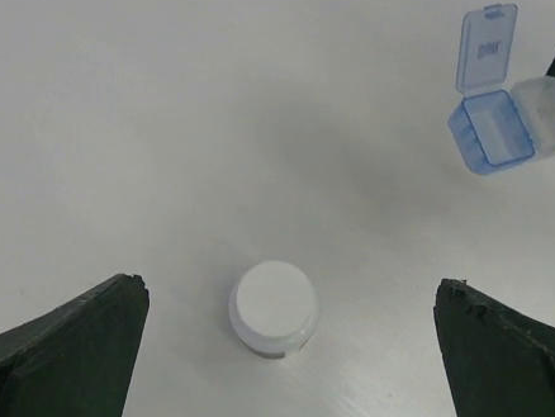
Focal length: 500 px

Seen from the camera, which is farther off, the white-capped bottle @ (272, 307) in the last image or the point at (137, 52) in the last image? the point at (137, 52) in the last image
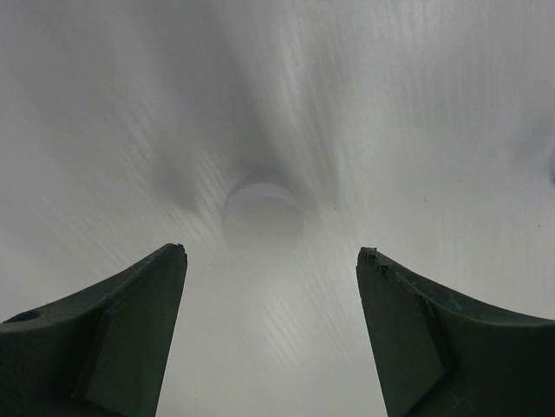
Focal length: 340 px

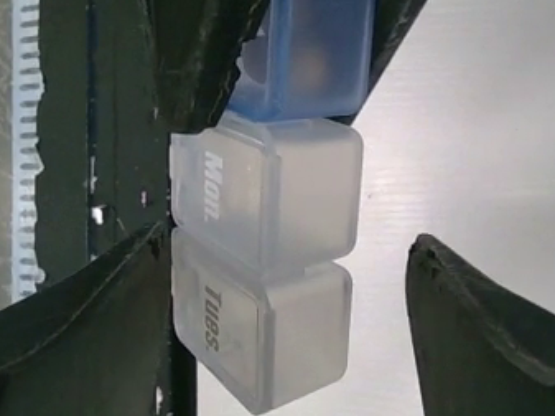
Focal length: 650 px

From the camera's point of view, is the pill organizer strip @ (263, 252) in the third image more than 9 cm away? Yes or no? yes
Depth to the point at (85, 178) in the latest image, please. about 43.3 cm
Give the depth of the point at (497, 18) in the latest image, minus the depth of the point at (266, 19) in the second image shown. 20.6 cm
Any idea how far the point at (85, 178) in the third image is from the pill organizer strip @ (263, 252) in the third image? about 34.4 cm
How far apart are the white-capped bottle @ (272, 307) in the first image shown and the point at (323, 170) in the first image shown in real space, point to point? about 14.5 cm
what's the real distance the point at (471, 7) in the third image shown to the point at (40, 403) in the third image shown about 31.8 cm
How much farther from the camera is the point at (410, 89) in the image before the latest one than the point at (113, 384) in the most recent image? 4.1 cm
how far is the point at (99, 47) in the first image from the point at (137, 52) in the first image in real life about 3.0 cm
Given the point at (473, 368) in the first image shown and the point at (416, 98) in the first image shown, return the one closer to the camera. the point at (473, 368) in the first image shown
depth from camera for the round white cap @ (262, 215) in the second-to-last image about 16.9 cm
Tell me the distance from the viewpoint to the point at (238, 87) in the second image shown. about 13.7 cm
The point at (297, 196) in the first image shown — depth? about 35.6 cm
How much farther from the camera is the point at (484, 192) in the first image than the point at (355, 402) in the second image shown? 8.2 cm
